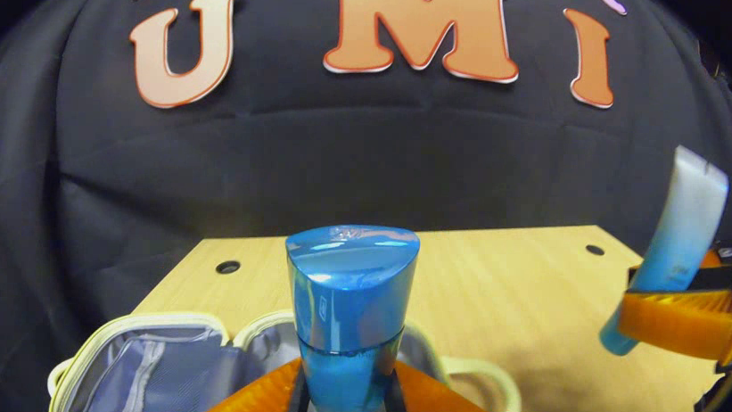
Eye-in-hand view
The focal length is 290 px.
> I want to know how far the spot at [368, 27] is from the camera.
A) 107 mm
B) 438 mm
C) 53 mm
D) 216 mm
B)
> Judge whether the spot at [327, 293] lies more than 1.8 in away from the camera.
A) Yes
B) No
A)
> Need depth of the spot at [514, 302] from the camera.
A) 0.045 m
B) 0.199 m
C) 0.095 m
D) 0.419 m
D)
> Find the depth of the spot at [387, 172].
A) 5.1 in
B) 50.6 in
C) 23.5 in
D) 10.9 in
C)
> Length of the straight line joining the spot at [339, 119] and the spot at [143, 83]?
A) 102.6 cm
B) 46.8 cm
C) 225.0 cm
B)
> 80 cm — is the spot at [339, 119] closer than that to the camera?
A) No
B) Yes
B)
